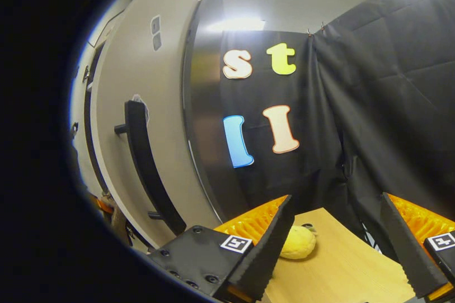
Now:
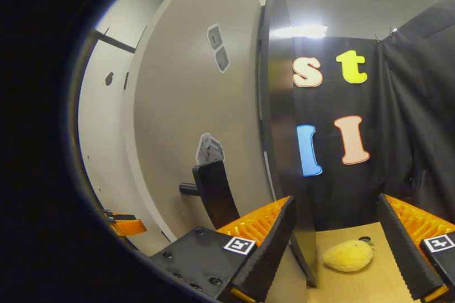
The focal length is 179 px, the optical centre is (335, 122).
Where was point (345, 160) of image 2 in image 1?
[275, 149]
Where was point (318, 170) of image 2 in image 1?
[250, 160]
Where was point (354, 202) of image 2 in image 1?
[290, 191]
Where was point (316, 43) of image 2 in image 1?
[247, 37]
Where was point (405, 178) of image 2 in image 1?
[337, 164]
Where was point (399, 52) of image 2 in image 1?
[328, 44]
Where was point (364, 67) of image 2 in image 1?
[293, 59]
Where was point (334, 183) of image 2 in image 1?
[268, 173]
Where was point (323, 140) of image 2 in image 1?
[253, 129]
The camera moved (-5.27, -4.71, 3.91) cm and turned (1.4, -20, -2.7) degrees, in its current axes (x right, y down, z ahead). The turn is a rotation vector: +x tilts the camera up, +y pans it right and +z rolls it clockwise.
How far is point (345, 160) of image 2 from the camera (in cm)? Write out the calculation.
Match in image 1: (275, 149)
Lens distortion: too large to triangulate
Depth by eye ≈ 96.5 cm
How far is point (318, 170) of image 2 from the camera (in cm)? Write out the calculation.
Match in image 1: (250, 160)
Lens distortion: too large to triangulate
Depth by eye ≈ 87.6 cm
